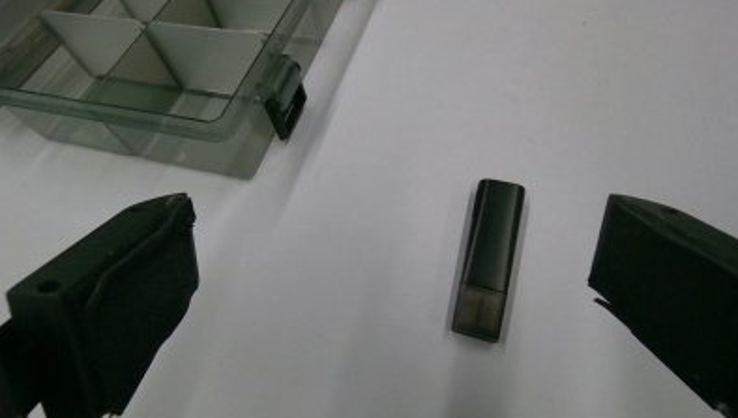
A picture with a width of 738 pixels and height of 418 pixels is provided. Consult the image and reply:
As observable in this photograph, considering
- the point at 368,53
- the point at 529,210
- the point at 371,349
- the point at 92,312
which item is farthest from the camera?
the point at 368,53

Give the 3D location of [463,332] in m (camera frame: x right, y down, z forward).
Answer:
(0.032, 0.042, 0.139)

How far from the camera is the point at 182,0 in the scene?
202 mm

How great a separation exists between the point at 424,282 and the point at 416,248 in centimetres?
1.4

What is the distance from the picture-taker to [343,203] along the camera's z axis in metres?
0.174

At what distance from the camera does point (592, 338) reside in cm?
13.8

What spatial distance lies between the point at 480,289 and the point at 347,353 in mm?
52

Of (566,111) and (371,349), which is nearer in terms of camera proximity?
(371,349)

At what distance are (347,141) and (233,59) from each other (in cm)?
6.4

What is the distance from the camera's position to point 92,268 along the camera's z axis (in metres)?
0.062

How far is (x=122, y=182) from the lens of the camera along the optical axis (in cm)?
19.1

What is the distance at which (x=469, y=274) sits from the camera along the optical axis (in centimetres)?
14.7

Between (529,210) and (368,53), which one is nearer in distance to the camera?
(529,210)

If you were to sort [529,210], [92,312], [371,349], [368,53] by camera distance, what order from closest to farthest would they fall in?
[92,312] → [371,349] → [529,210] → [368,53]

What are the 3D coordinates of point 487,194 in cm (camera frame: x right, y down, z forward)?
(4.7, -0.6, 16.1)

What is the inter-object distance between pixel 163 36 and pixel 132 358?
16.5 cm

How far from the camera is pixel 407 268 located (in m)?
0.157

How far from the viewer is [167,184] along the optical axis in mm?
189

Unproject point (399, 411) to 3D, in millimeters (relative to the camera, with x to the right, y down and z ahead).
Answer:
(10, 66, 133)

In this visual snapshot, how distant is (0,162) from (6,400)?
219 mm

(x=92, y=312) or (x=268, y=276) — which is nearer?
(x=92, y=312)

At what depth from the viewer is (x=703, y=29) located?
20.7 centimetres
